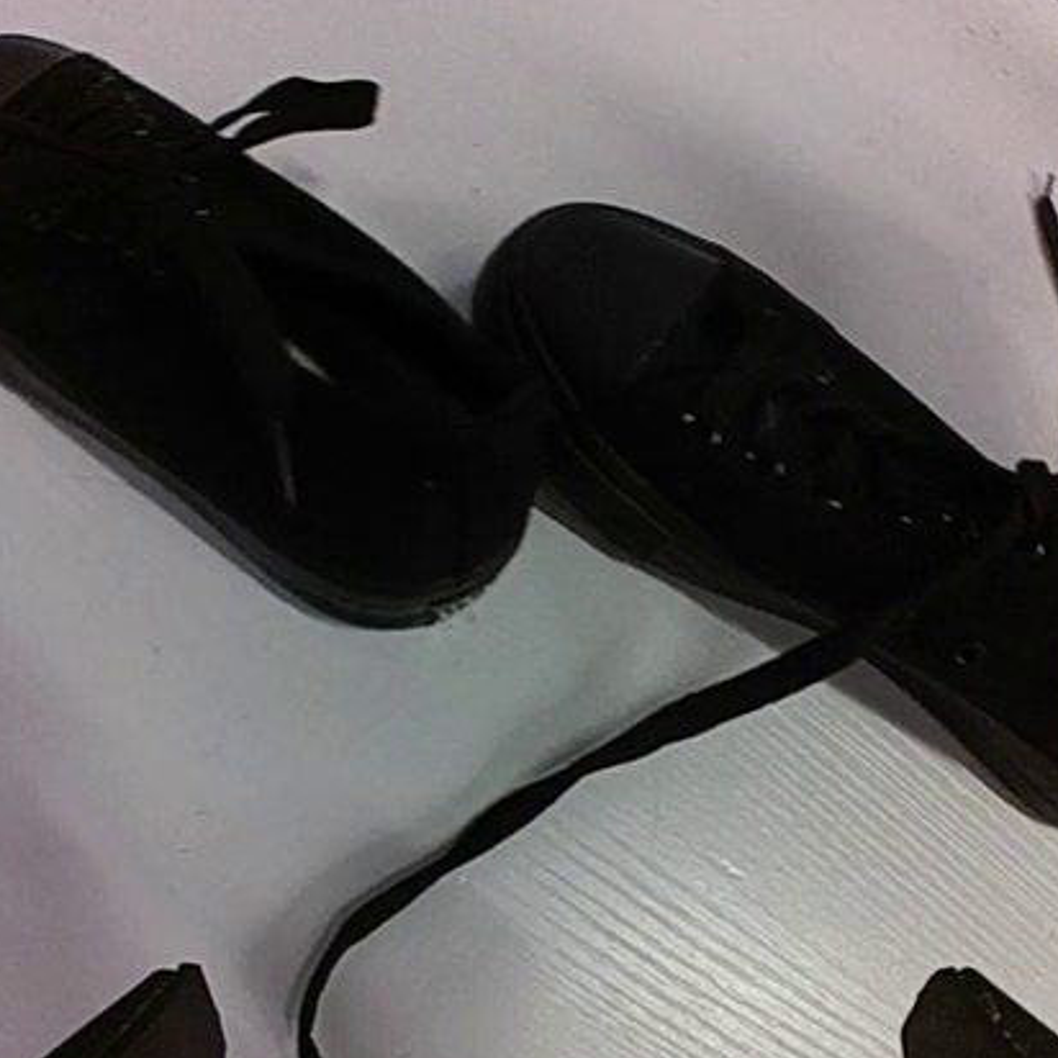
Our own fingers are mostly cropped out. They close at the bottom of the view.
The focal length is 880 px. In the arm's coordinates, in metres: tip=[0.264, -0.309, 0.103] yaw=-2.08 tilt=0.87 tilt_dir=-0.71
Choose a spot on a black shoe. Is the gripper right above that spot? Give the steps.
Black shoe: pixel (170, 299)
Where the gripper would land: (475, 976)
Error right in the image: about -0.080 m
Error up in the image: about 0.134 m
Image right, in the arm's axes = (cos(yaw), sin(yaw)) = (cos(-2.08), sin(-2.08)) = (-0.487, -0.873)
Image up, in the arm's axes = (-sin(yaw), cos(yaw)) = (0.873, -0.487)
Move = error right * image right + error up * image up = -0.080 * (-0.487, -0.873) + 0.134 * (0.873, -0.487) = (0.156, 0.005) m
New position = tip + move = (0.264, -0.309) + (0.156, 0.005) = (0.420, -0.304) m
Length of the move = sqrt(0.156^2 + 0.005^2) = 0.156 m
Lined up (within 0.02 m)? 0.156 >= 0.02, so no
